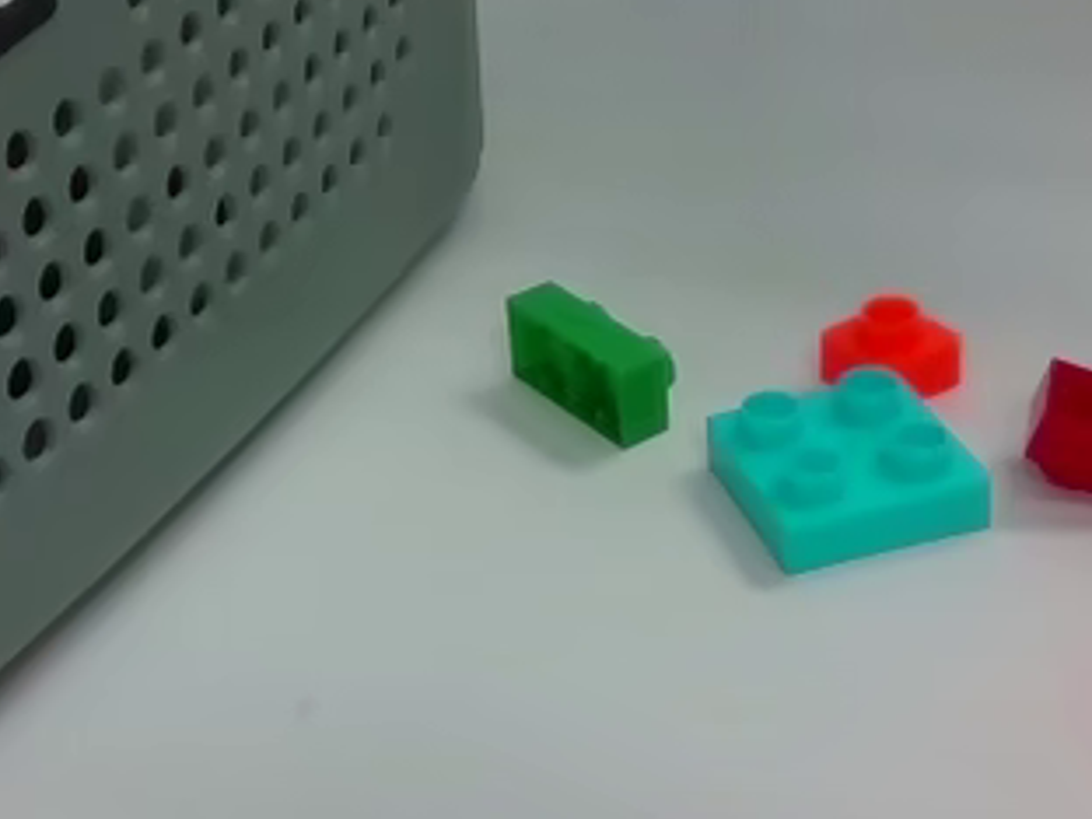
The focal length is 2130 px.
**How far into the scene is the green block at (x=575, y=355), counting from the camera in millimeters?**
Estimated at 350 mm.

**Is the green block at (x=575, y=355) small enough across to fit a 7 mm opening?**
no

